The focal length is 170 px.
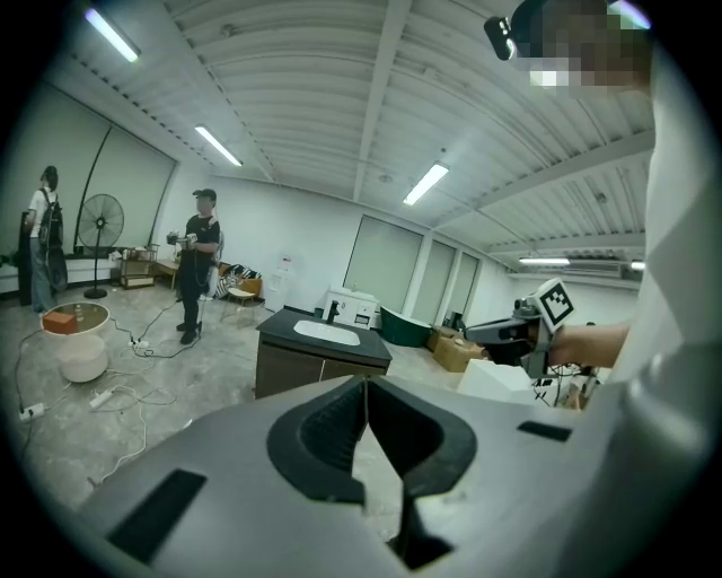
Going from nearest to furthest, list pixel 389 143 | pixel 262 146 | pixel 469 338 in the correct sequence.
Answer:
pixel 469 338, pixel 389 143, pixel 262 146

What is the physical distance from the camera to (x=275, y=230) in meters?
3.49

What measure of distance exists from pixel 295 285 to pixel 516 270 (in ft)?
19.86

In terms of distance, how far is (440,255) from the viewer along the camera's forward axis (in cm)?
405.0

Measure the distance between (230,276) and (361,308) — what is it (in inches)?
112.07

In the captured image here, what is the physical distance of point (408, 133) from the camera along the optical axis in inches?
59.65

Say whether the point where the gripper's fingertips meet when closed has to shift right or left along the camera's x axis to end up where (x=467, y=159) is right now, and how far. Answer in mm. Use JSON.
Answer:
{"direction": "right", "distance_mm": 1261}

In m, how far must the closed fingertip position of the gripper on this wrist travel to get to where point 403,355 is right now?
3.25

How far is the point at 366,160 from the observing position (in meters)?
2.04

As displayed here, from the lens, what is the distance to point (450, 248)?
4065 mm

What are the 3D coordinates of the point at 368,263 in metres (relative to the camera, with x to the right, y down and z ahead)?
(0.094, -0.609, 3.864)

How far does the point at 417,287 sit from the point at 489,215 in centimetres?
218.0

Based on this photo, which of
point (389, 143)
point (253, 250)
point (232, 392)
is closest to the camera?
point (232, 392)

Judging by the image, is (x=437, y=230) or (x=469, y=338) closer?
(x=469, y=338)

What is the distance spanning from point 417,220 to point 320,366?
145.93 inches

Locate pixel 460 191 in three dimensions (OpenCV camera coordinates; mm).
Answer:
(1544, -1583, 2287)

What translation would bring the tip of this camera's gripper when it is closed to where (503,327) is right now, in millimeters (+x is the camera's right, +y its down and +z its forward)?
(217, 8, 117)

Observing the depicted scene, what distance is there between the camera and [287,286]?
3.43 metres

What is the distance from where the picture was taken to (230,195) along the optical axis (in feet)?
10.51

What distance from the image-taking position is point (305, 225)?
11.667 feet

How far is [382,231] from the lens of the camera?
3.81 metres

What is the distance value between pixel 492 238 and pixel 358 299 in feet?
11.31

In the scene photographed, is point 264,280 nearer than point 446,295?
Yes

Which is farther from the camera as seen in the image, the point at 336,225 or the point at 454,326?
the point at 454,326

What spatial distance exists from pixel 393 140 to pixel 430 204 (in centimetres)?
165.8

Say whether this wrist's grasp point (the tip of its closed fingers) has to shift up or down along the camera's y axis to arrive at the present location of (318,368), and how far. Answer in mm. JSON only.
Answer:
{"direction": "down", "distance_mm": 410}

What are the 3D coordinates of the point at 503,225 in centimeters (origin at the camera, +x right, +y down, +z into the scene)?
(270.3, -126.1, 264.1)
